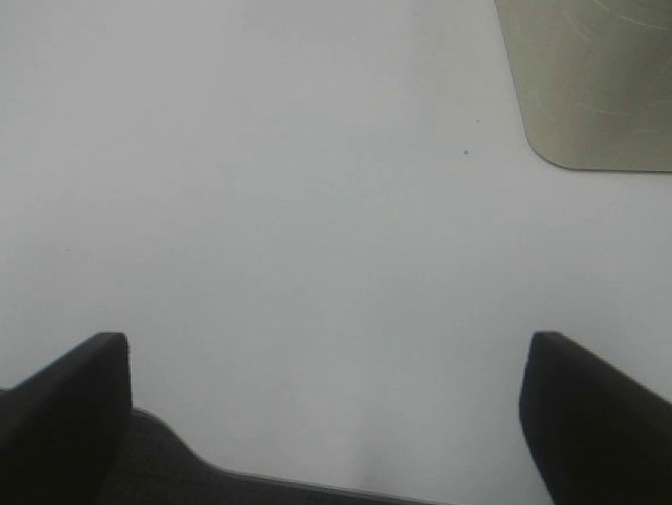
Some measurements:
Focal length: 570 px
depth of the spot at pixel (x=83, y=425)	9.9 cm
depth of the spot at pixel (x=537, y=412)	11.7 cm
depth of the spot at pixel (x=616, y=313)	35.8 cm
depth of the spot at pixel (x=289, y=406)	32.4 cm
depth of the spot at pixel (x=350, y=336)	34.6 cm
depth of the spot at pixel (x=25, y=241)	37.2 cm
